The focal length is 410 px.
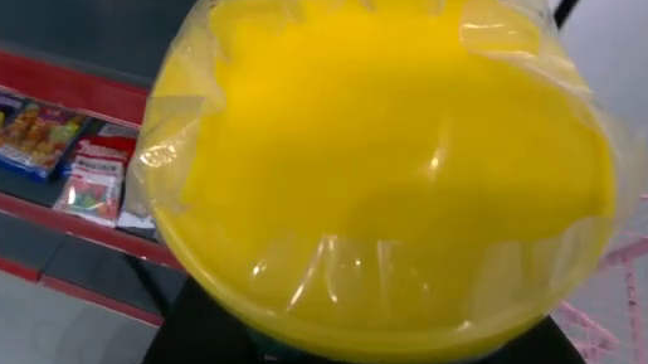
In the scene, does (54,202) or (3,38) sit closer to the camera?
(3,38)

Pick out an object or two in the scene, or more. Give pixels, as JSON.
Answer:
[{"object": "round chip can", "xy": [389, 158]}]

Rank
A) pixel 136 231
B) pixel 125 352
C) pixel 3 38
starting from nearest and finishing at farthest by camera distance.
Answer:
pixel 3 38, pixel 136 231, pixel 125 352

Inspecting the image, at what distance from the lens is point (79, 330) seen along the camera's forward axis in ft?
3.551

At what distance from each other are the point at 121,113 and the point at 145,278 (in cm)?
82.7

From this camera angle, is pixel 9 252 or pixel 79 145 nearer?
pixel 79 145

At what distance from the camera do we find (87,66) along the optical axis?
37.1 centimetres

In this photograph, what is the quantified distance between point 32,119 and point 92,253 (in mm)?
442

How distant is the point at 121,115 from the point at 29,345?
1038 mm

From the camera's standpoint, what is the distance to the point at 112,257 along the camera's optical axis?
3.612 ft

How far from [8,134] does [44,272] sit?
0.462m

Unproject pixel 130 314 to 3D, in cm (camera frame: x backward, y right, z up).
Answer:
(-107.5, -51.8, -35.3)

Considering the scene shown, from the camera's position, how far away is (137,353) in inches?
41.90

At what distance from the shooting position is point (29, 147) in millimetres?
772

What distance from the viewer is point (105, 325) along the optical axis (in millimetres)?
1089

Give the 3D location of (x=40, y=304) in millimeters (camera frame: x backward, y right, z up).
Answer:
(-1110, -789, -340)

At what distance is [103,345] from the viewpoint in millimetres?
1065

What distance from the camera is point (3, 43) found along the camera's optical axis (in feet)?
1.254
